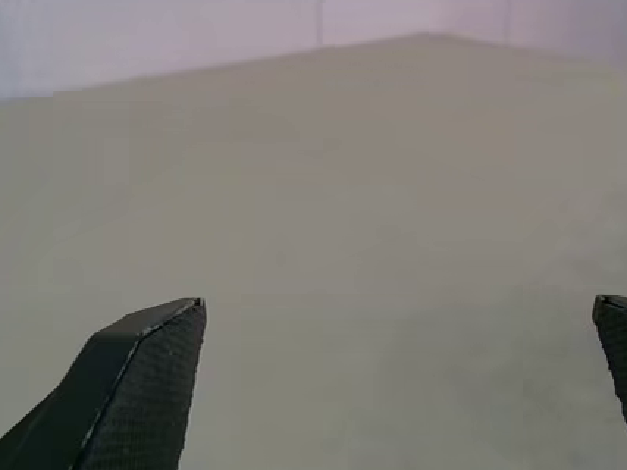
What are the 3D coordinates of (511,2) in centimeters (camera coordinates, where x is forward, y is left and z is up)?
(90.0, -30.9, 36.2)

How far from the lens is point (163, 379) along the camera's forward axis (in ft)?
0.27

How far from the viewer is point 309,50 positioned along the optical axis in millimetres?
808

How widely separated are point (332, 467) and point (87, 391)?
0.422 ft

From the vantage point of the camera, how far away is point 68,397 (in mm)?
67

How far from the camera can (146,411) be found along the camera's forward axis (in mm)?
74

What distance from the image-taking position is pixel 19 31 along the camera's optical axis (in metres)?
0.58

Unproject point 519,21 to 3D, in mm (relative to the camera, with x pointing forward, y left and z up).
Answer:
(916, -326, 339)

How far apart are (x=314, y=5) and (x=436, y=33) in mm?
208

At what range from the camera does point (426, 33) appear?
88.5cm

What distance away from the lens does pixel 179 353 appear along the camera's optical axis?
9.0cm

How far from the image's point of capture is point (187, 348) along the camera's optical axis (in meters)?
0.10

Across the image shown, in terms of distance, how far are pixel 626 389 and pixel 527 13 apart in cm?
95.3

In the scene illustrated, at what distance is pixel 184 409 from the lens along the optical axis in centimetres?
9.2

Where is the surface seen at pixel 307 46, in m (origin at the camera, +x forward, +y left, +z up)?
(0.804, 0.007, 0.257)
